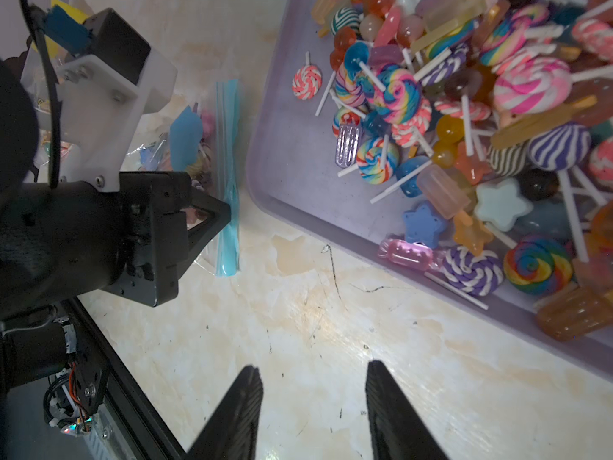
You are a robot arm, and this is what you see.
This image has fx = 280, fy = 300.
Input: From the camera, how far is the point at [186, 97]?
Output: 29.7cm
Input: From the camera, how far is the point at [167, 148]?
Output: 30.8cm
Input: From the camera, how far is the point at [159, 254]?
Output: 16.3cm
